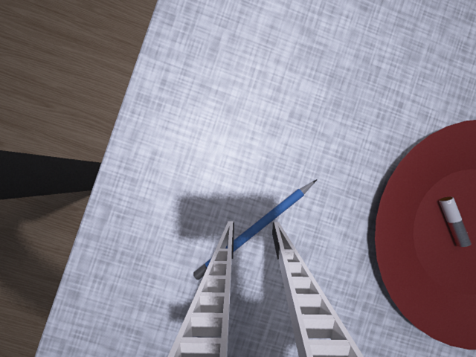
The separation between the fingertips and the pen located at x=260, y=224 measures 1.8 inches.
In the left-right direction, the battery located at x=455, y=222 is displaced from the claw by 7.0 inches to the right.
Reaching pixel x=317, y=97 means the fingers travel 2.4 inches to the right, 3.0 inches up and 3.5 inches forward.
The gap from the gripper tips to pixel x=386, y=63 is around 7.6 inches.
